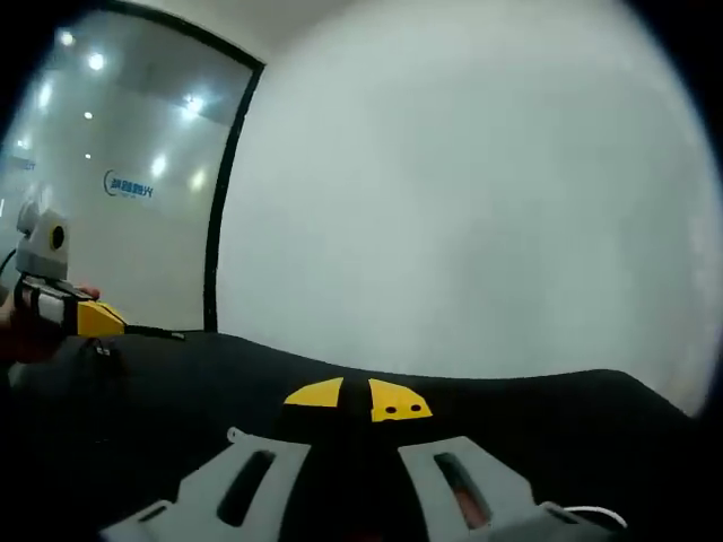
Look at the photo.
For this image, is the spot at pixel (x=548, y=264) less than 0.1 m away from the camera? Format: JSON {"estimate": false}
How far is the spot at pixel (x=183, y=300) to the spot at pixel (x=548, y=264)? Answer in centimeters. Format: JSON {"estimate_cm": 112.6}
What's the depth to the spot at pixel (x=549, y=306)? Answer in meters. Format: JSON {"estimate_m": 0.297}
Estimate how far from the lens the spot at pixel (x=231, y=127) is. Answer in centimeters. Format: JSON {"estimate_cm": 91.8}
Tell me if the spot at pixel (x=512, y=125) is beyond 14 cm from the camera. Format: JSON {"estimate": true}
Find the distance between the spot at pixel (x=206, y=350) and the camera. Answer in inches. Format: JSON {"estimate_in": 19.3}
